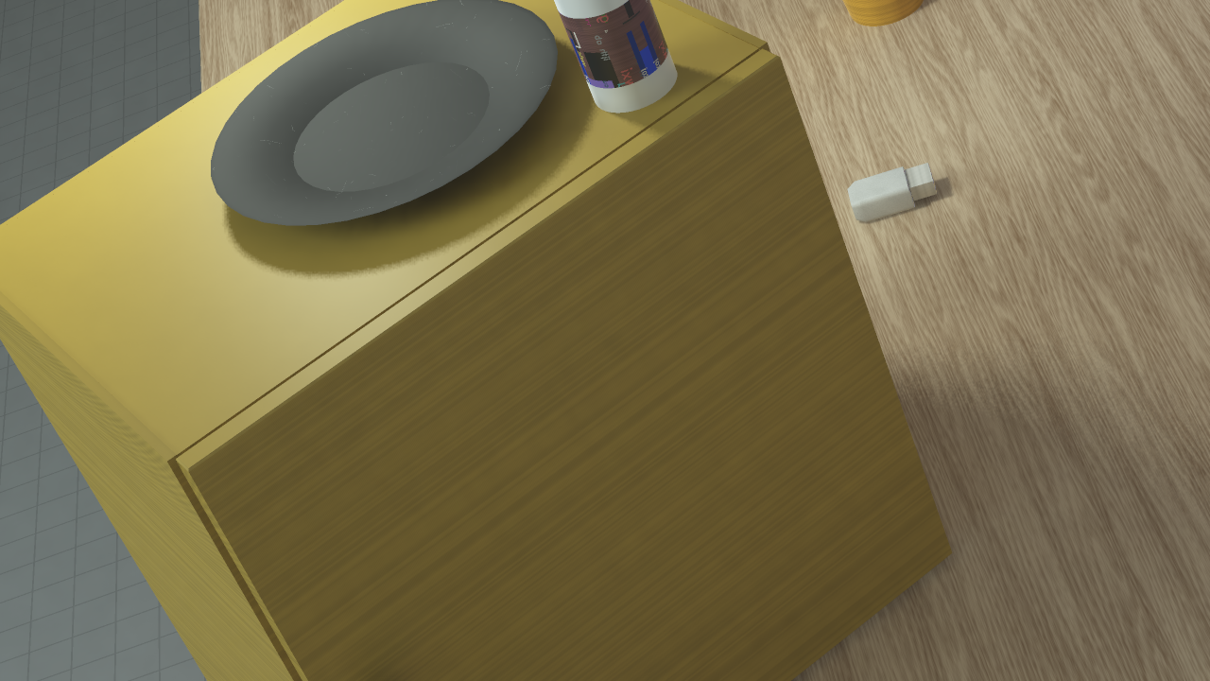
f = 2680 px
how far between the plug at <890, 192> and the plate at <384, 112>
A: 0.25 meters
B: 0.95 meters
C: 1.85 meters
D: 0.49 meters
D
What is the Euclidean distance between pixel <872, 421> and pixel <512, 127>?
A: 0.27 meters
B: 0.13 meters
A
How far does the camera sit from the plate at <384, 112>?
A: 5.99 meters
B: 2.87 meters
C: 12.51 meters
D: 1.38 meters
D
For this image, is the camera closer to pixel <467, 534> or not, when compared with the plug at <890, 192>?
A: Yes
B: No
A
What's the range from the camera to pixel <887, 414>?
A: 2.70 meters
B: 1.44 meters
B
